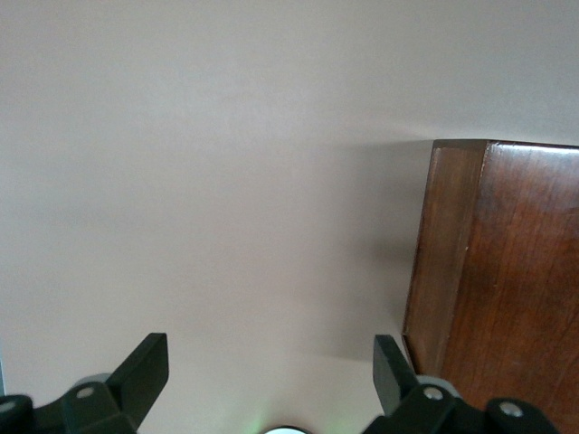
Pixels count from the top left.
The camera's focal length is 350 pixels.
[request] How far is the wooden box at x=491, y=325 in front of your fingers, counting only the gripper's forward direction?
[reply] About 215 millimetres, forward only.
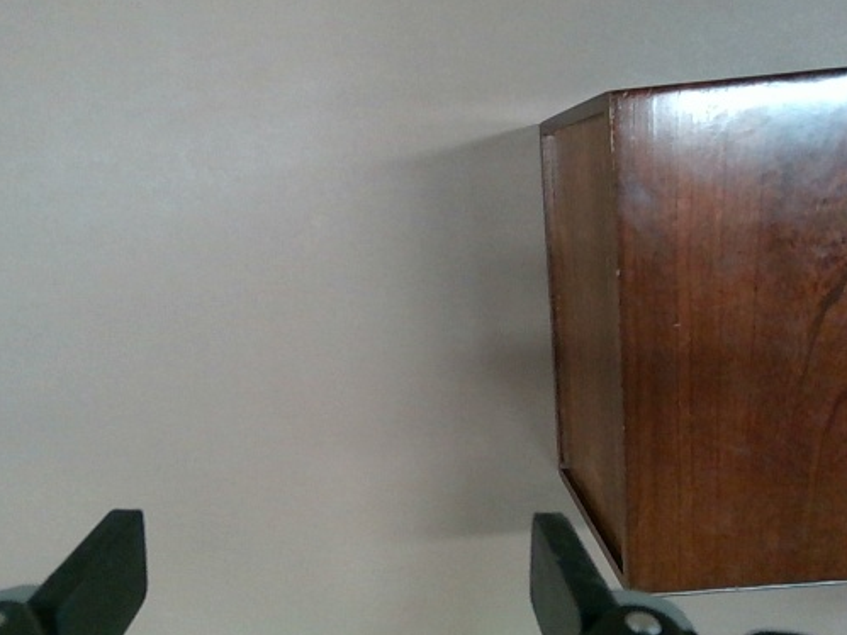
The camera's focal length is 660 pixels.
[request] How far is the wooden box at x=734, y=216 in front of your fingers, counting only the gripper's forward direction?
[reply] About 257 millimetres, forward only.
